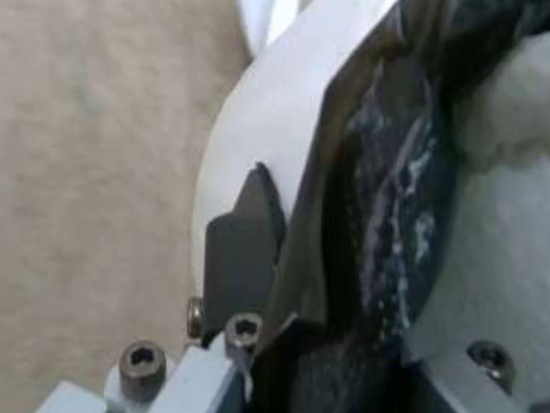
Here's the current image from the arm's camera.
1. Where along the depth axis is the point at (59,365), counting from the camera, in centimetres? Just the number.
36.4
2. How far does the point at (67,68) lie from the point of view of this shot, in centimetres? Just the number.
44.9
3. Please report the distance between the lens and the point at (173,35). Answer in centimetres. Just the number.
53.6
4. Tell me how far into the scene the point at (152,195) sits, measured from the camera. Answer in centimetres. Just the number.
45.7
